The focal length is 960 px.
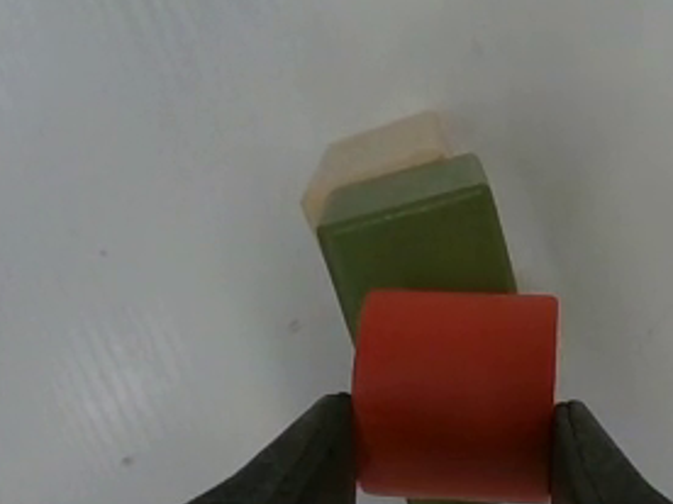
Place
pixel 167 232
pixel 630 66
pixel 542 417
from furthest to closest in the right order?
1. pixel 167 232
2. pixel 630 66
3. pixel 542 417

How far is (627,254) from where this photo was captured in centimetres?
24.8

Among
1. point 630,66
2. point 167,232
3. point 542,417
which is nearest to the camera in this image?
point 542,417

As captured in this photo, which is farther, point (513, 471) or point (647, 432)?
point (647, 432)

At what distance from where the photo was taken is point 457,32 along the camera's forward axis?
236mm

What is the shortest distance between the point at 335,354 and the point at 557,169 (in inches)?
3.05

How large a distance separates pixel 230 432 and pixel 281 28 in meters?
0.11

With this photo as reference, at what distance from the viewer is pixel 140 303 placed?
262mm

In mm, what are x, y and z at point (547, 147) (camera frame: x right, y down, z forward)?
(54, -27, 242)

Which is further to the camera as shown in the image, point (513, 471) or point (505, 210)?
point (505, 210)

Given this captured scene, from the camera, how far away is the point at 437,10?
0.770 ft

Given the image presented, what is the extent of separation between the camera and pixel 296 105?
9.61 inches

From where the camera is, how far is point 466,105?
0.24 m

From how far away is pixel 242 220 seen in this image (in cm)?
25.4

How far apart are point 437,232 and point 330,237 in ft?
0.06

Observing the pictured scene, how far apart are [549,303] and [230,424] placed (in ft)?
0.45

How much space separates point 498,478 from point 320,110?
4.73 inches

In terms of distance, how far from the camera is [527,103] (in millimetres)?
239

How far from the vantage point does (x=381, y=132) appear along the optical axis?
24.1cm

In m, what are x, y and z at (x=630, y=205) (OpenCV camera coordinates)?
(0.077, -0.012, 0.244)

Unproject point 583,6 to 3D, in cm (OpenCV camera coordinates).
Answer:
(6.1, -6.1, 23.1)

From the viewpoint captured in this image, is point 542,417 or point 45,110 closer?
point 542,417

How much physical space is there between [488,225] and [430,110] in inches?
3.48
